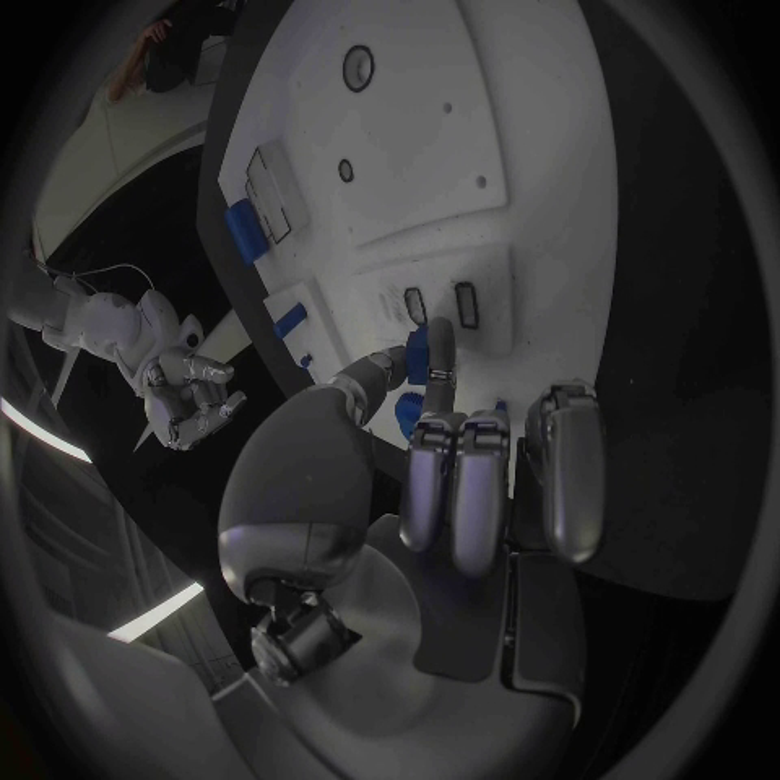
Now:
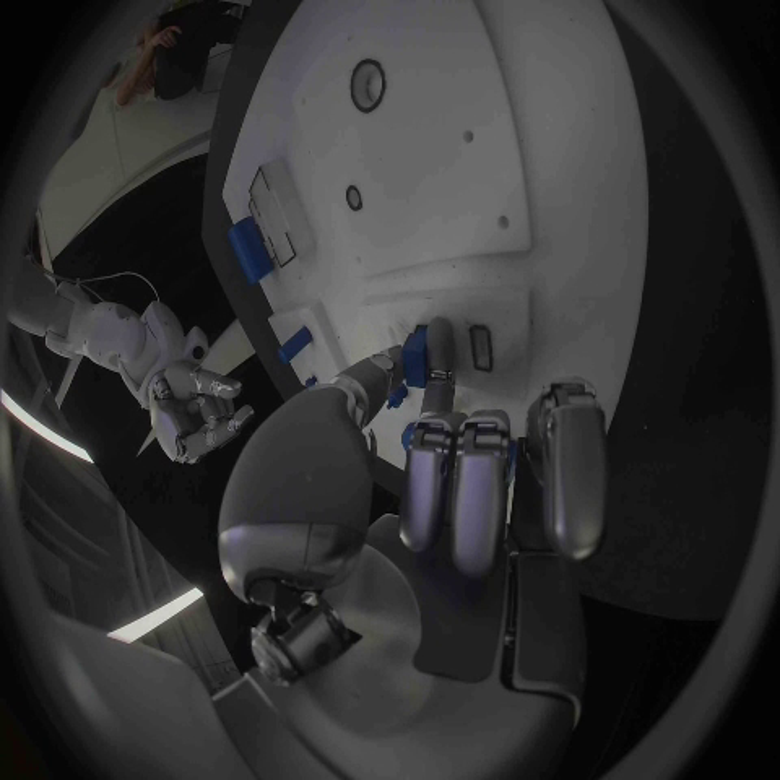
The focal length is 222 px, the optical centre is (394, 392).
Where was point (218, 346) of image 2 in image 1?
[213, 337]
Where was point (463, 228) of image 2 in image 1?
[446, 191]
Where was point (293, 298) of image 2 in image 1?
[288, 276]
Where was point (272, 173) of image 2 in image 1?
[268, 152]
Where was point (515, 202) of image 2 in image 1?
[492, 163]
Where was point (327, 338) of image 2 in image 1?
[321, 313]
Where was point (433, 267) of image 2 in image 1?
[419, 232]
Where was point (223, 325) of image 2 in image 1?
[219, 317]
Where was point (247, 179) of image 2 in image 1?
[244, 161]
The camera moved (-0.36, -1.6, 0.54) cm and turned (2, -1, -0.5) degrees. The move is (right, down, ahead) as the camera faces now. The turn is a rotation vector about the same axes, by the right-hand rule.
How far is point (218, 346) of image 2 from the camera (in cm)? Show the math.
Match in image 1: (213, 337)
Lens distortion: too large to triangulate
Depth by eye ≈ 119.5 cm
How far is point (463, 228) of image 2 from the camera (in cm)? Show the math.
Match in image 1: (446, 191)
Lens distortion: too large to triangulate
Depth by eye ≈ 8.7 cm
